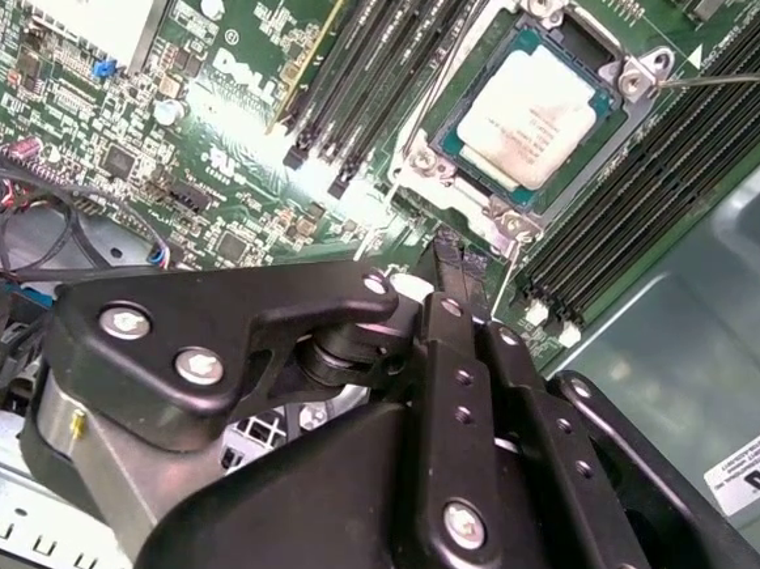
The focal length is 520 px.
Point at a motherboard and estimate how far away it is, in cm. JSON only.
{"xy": [275, 131], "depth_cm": 20.0}
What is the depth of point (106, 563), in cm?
23.5
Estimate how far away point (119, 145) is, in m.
0.220
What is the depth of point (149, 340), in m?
0.069
